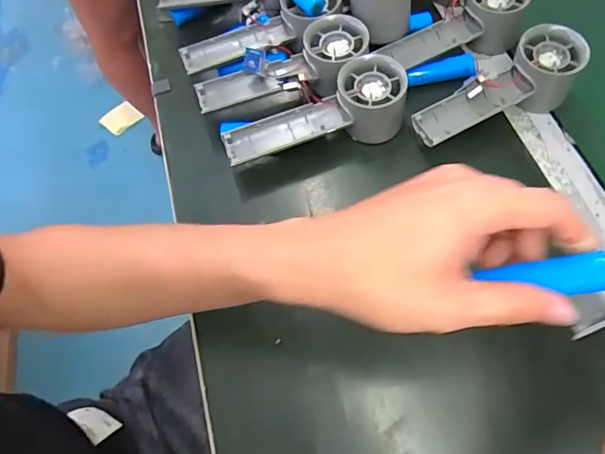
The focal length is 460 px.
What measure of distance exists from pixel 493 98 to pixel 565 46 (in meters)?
0.075

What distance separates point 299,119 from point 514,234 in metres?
0.219

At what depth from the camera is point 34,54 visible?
1608 millimetres

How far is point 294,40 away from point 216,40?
0.075 metres

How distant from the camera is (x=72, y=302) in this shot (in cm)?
30.5

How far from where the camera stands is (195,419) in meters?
0.506

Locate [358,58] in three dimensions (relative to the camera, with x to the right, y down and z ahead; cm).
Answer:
(4.8, -14.6, 37.3)

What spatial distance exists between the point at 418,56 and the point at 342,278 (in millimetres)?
291

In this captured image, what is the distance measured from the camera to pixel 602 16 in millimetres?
1089

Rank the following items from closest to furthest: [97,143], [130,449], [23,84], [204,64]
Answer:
[204,64] < [130,449] < [97,143] < [23,84]

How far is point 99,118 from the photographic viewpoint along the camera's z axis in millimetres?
1402

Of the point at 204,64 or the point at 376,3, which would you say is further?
the point at 204,64

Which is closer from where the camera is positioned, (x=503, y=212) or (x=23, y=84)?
(x=503, y=212)

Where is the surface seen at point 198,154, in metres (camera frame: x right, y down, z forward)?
(-0.090, -0.068, 0.420)

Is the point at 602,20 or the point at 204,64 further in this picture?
the point at 602,20

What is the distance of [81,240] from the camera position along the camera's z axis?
0.311 meters

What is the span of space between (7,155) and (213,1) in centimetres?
129.2

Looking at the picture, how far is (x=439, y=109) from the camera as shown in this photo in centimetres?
37.0

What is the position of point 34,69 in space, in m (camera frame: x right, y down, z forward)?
(-0.845, -0.515, 1.536)

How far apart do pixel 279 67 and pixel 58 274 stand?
0.789 feet

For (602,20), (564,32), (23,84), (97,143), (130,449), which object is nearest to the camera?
(564,32)

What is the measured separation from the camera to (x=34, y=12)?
1.568m

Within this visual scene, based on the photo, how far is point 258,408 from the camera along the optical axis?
44.5 cm
